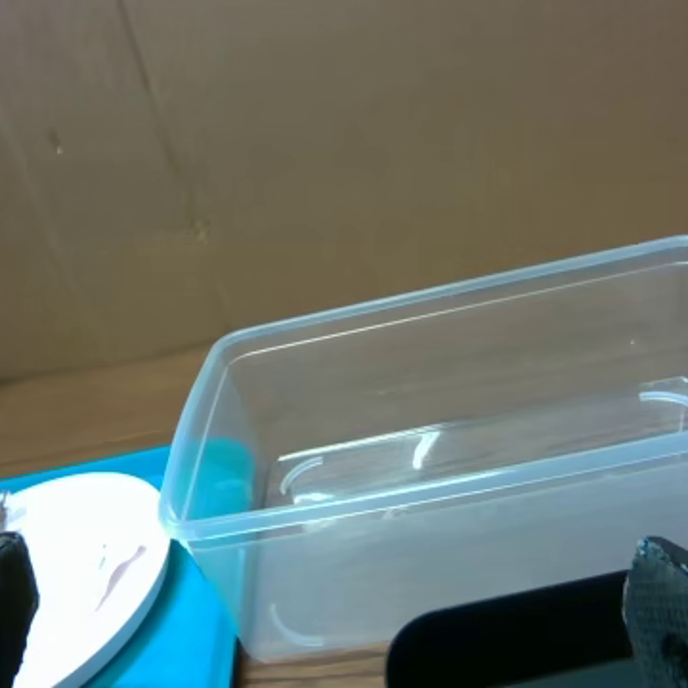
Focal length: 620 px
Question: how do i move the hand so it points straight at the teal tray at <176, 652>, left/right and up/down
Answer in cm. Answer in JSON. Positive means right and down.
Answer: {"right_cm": -7.6, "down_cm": 19.9}

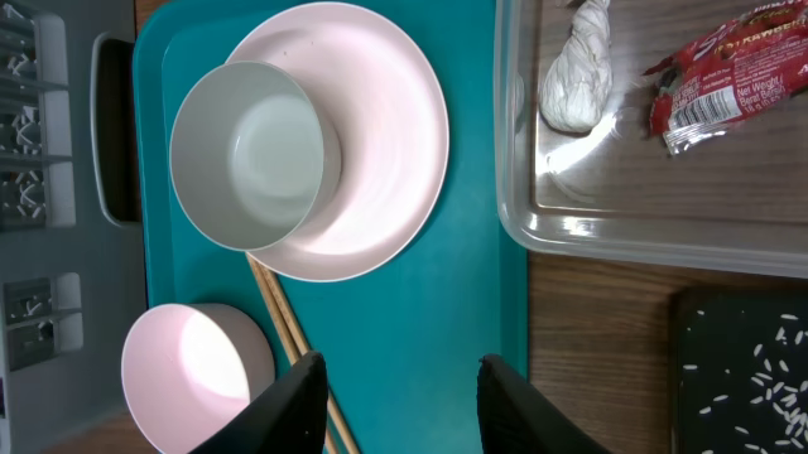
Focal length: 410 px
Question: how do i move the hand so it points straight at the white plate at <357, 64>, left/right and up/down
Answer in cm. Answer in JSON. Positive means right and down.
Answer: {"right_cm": -3.1, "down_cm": -5.5}

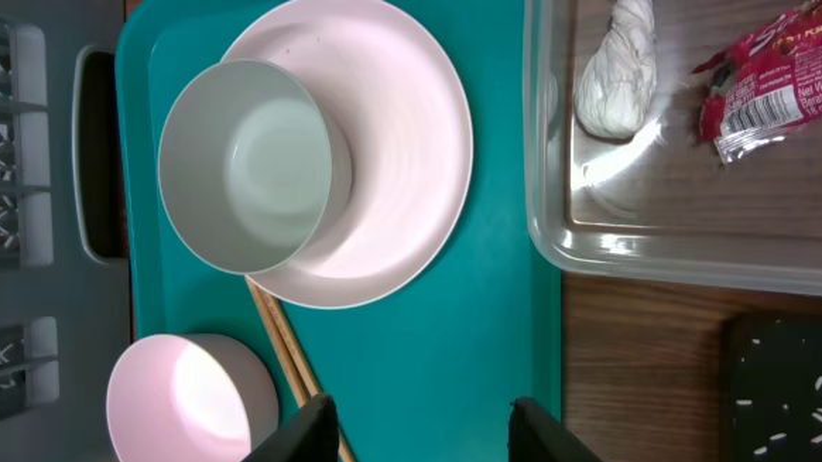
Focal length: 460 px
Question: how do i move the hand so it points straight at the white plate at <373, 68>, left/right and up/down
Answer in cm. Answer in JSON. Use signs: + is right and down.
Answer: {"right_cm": -3.1, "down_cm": -5.7}

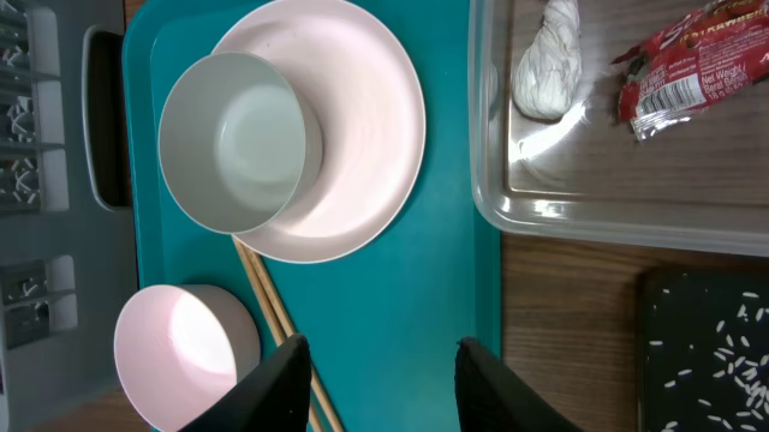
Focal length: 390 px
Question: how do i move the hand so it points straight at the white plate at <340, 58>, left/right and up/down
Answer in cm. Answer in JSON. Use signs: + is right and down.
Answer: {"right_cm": -3.1, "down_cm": -5.7}

